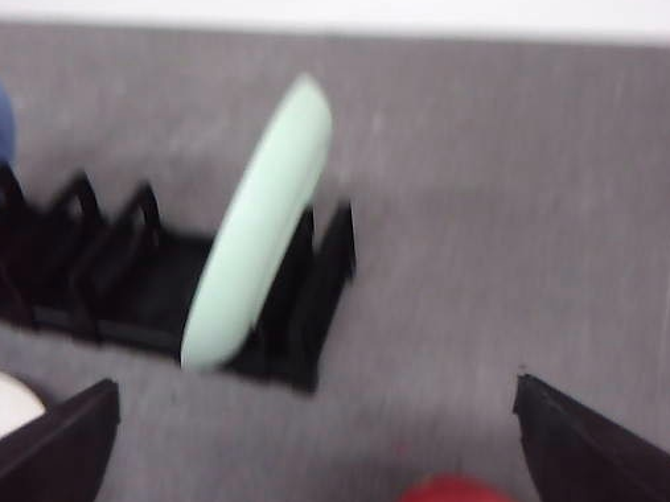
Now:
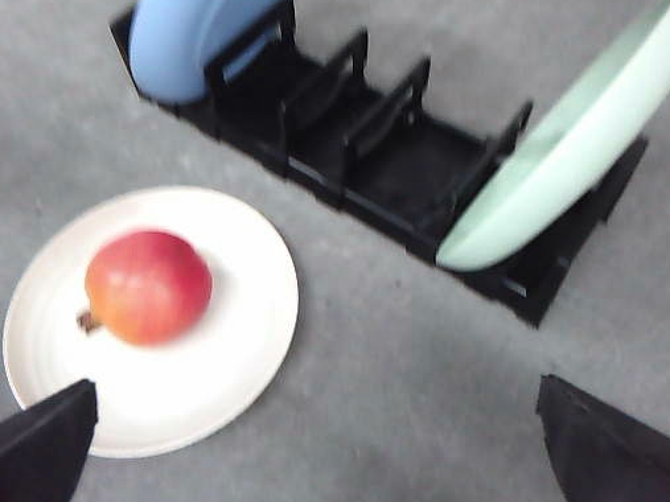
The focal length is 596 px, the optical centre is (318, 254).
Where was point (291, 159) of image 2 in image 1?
[38, 311]
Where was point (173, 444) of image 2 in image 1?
out of view
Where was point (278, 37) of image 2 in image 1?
[3, 200]
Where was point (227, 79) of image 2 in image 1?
out of view
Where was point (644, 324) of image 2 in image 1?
[404, 358]
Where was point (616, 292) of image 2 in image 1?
[374, 337]
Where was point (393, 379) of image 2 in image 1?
[183, 499]
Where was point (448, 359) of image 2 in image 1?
[235, 457]
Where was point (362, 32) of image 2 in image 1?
[79, 172]
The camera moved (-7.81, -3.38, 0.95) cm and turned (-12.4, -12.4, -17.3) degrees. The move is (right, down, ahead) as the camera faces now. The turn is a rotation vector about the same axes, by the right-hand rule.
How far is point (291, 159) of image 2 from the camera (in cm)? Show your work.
Same point in image 1: (38, 311)
Lens distortion: small
Without the rotation = (38, 311) rotated by (12.4, 12.4, 17.3) degrees = (193, 121)
Shift in x = 193 - 291 = -98 px
Pixels from centre = 193 - 318 = -125 px
Depth = (focal length * move right - pixels from centre * move ahead) / shift = (596 * (-7.81) - (-125) * 0.95) / (-98) = (-4654.76 - (-118.75)) / (-98) = -4536.01 / (-98) = 46.3 cm
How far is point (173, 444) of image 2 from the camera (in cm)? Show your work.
Same point in image 1: out of view, so can't triangulate
Depth by eye ~ 36.1 cm
